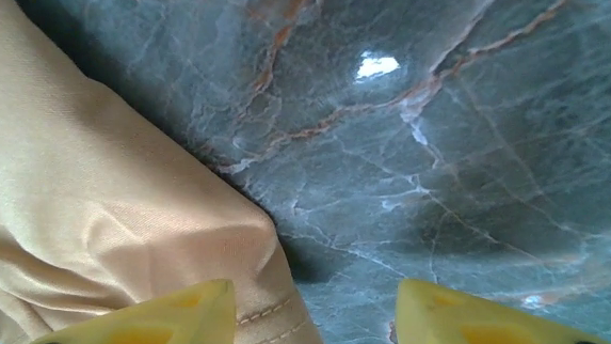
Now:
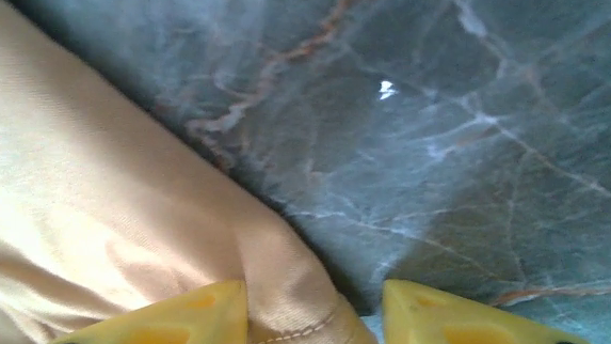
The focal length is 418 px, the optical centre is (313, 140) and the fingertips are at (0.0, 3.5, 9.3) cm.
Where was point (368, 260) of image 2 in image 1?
[328, 269]
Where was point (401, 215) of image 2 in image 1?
[357, 241]
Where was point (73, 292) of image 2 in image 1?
[60, 274]
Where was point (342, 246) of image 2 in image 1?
[309, 258]
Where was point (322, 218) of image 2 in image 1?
[297, 238]
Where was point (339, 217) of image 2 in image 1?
[310, 239]
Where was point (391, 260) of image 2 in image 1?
[345, 271]
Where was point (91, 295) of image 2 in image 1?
[77, 277]
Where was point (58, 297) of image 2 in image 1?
[45, 278]
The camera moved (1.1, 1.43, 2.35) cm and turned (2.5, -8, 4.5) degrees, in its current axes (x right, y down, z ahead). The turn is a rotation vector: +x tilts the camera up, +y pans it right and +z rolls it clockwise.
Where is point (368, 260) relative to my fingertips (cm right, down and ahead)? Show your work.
In image 1: (328, 269)
Lens distortion: small
Corrected for the turn = (328, 269) rotated by (-2.5, 8, -4.5) degrees = (399, 288)
Shift in x = 399 - 368 = 31 px
Pixels from centre = 399 - 313 = 86 px
Depth = (focal length · move right - pixels from centre · move ahead) / shift = (418 · 1.1 - 86 · 2.35) / 31 = (459.8 - 202.1) / 31 = 257.7 / 31 = 8.3 cm
Right of the camera = (x - centre x) · depth / focal length = (368 - 313) · 8.3 / 418 = 1.1 cm
Down from the camera = (y - centre y) · depth / focal length = (260 - 140) · 8.3 / 418 = 2.4 cm
From the fingertips = (right, down, depth) - fingertips = (1.1, 2.4, 8.3) - (0.0, 3.5, 9.3) = (1.1, -1.1, -1.0) cm
If I closed now, would that point be between the fingertips? maybe
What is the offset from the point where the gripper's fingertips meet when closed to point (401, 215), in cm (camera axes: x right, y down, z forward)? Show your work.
In image 1: (357, 241)
Lens distortion: small
Corrected for the turn = (357, 241) rotated by (-2.5, 8, -4.5) degrees = (427, 257)
Shift in y = 257 - 215 = 42 px
Pixels from centre = 257 - 140 = 117 px
Depth = (focal length · move down - pixels from centre · move ahead) / shift = (418 · 1.43 - 117 · 2.35) / 42 = (597.74 - 274.95) / 42 = 322.79 / 42 = 7.7 cm
Right of the camera = (x - centre x) · depth / focal length = (401 - 313) · 7.7 / 418 = 1.6 cm
Down from the camera = (y - centre y) · depth / focal length = (215 - 140) · 7.7 / 418 = 1.4 cm
From the fingertips = (right, down, depth) - fingertips = (1.6, 1.4, 7.7) - (0.0, 3.5, 9.3) = (1.6, -2.1, -1.6) cm
If I closed now, would that point be between the fingertips? no
